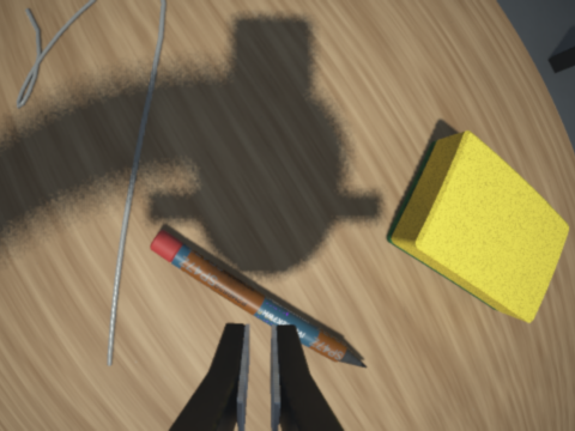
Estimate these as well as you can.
**Question:** How much do the fingers need to go left or right to get in line with the sponge?
[a] right: 11 cm
[b] left: 11 cm
**Answer:** a

**Question:** In the gripper's camera frame: up or down to point at the sponge?
[a] up
[b] down
**Answer:** a

**Question:** If I'm the end effector, what's the offset to point [353, 50] from my fingertips?
[a] right: 5 cm, then up: 13 cm, then forward: 10 cm
[b] left: 5 cm, then up: 13 cm, then forward: 10 cm
[c] left: 5 cm, then down: 13 cm, then forward: 10 cm
[d] right: 5 cm, then down: 13 cm, then forward: 10 cm
**Answer:** a

**Question:** Is the marker within a radius of 10 cm around the gripper fingertips?
[a] No
[b] Yes
**Answer:** b

